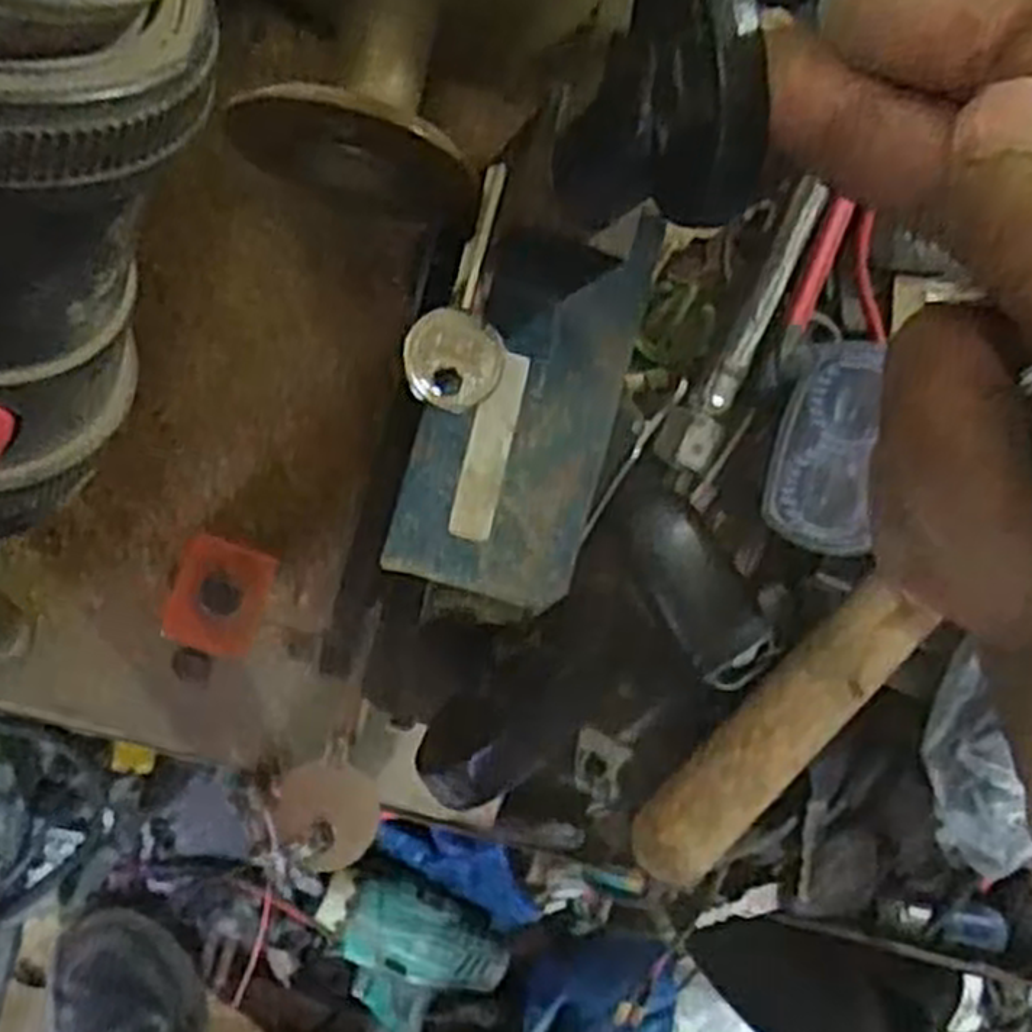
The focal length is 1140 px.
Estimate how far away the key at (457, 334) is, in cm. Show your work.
Edge pixels: (488, 166), (488, 397)
True size ≈ 5.1 cm
Size in pixels = 397 - 166 = 231 px
Distance = focal length * true size / size in pixels = 1140 * 5.1 / 231 = 25.2 cm
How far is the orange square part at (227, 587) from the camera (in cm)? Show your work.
Edge pixels: (235, 542), (200, 652)
True size ≈ 2.3 cm
Size in pixels = sqrt((235 - 200)^2 + (652 - 542)^2) = 115 px
Distance = focal length * true size / size in pixels = 1140 * 2.3 / 115 = 22.8 cm
